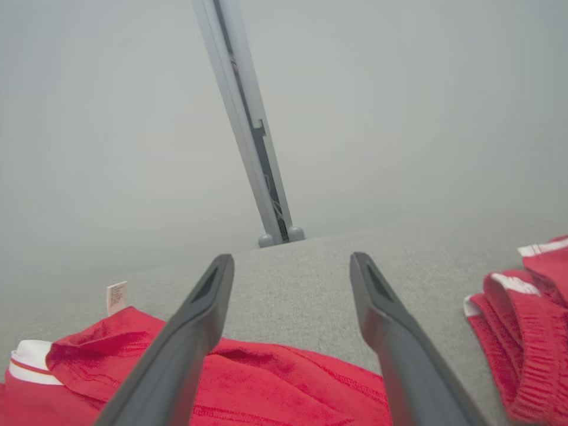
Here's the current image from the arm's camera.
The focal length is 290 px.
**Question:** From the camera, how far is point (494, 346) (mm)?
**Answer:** Looks like 202 mm.

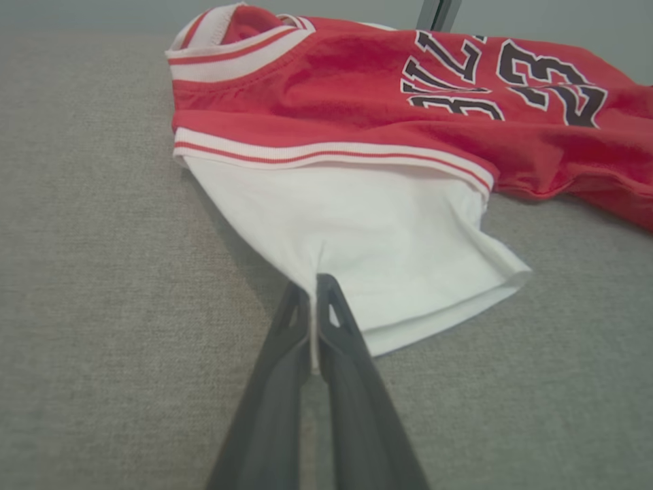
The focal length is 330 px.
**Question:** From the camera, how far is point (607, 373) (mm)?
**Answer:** Looks like 134 mm.

